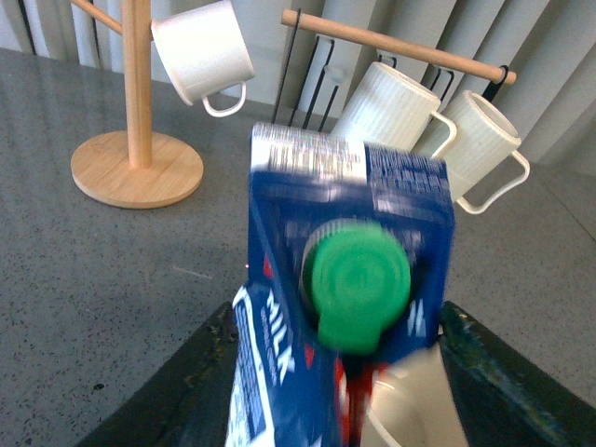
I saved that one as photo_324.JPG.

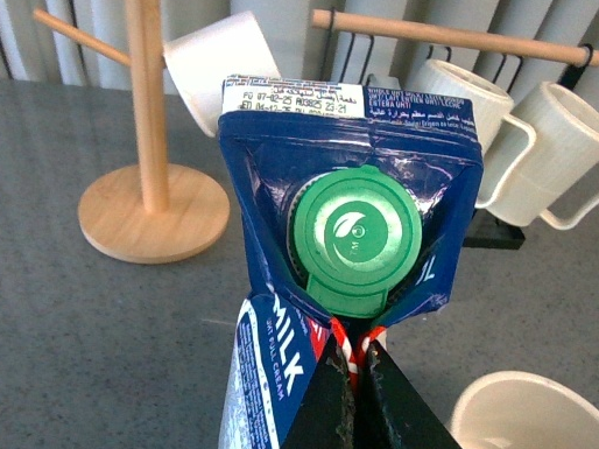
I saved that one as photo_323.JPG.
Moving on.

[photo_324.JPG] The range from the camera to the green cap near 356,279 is nine centimetres.
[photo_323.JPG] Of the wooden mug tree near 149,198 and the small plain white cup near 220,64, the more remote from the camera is the wooden mug tree.
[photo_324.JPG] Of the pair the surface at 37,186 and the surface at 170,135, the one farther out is the surface at 170,135.
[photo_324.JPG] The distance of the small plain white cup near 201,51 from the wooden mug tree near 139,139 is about twelve centimetres.
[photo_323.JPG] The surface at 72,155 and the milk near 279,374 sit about forty-five centimetres from each other.
